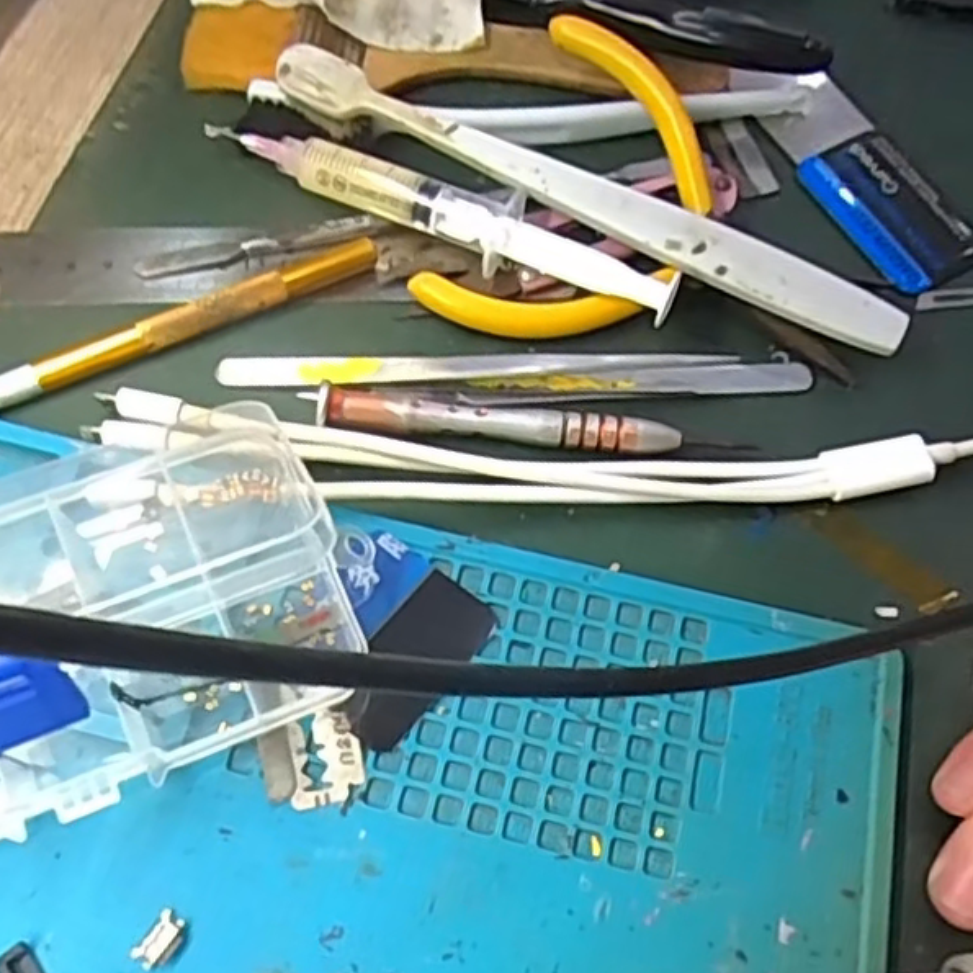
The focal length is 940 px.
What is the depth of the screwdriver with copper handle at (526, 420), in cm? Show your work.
Edge pixels: (315, 404), (689, 445)
True span parallel to the image plane ≈ 9.7 cm
Span in pixels = √((689 − 315)² + (445 − 404)²) = 376 px
Depth = focal length × true span ÷ span in pixels = 940 × 9.7 ÷ 376 = 24.2 cm
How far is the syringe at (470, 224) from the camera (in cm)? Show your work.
Edge pixels: (210, 127), (671, 303)
True span parallel to the image plane ≈ 13.8 cm
Span in pixels = √((671 − 210)² + (303 − 127)²) = 493 px
Depth = focal length × true span ÷ span in pixels = 940 × 13.8 ÷ 493 = 26.3 cm
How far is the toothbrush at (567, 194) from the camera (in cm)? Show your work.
Edge pixels: (275, 62), (903, 338)
True span parallel to the image plane ≈ 18.9 cm
Span in pixels = √((903 − 275)² + (338 − 62)²) = 686 px
Depth = focal length × true span ÷ span in pixels = 940 × 18.9 ÷ 686 = 25.9 cm
